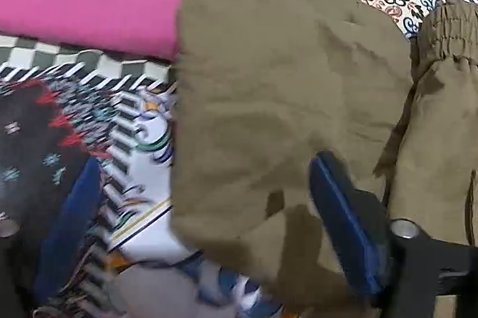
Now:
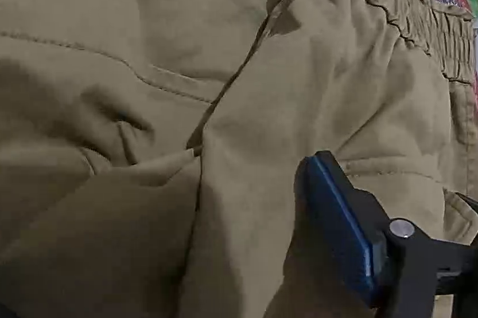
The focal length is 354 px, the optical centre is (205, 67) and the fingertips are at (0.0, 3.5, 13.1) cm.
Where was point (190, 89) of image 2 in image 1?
[372, 134]
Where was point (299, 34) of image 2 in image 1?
[441, 93]
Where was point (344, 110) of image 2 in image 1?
[470, 143]
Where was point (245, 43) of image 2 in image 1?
[400, 103]
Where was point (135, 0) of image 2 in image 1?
[339, 79]
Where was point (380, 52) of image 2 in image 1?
out of view
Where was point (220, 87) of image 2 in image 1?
[389, 133]
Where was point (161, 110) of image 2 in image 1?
[355, 148]
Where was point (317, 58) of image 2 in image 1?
[453, 108]
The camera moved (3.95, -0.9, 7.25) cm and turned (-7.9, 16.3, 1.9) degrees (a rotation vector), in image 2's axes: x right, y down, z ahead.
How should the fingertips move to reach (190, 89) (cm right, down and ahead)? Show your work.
Same point in image 1: (372, 134)
Lens distortion: too large to triangulate
Estimated depth ≈ 12.5 cm
Right of the camera = (x - centre x) * depth / focal length = (190 - 205) * 12.5 / 354 = -0.5 cm
Down from the camera = (y - centre y) * depth / focal length = (89 - 67) * 12.5 / 354 = 0.8 cm
From the fingertips = (right, down, depth) - fingertips = (-0.5, 0.8, 12.5) - (0.0, 3.5, 13.1) = (-0.5, -2.7, -0.6) cm
Is that point where the fingertips would close? no
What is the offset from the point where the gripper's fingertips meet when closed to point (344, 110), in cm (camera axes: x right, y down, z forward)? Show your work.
Same point in image 1: (470, 143)
Lens distortion: too large to triangulate
Estimated depth ≈ 13.5 cm
Right of the camera ≈ 5.6 cm
Down from the camera ≈ 1.8 cm
From the fingertips = (right, down, depth) - fingertips = (5.6, 1.8, 13.5) - (0.0, 3.5, 13.1) = (5.6, -1.7, 0.4) cm
Is that point where the fingertips would close? no
